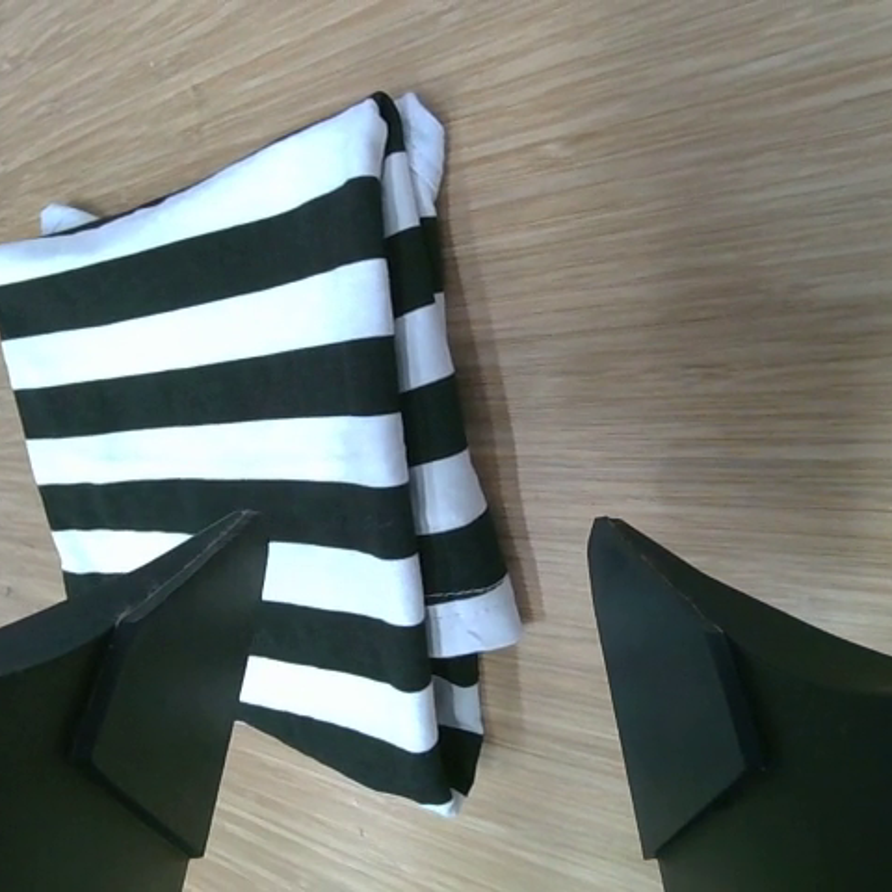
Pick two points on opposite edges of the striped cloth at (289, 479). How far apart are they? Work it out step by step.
Real span ≈ 18.6 cm
Endpoints: (203, 183), (380, 789)
Span in pixels = √((380 - 203)² + (789 - 183)²) = 631 px
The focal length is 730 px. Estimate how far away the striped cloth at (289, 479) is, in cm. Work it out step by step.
Depth = focal length × real span / span in pixels = 730 × 18.6 / 631 = 21.5 cm
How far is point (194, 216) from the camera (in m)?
0.215
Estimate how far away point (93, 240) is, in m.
0.238
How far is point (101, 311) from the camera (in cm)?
24.4
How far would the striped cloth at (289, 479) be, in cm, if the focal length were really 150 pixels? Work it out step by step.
Depth = focal length × real span / span in pixels = 150 × 18.6 / 631 = 4.4 cm
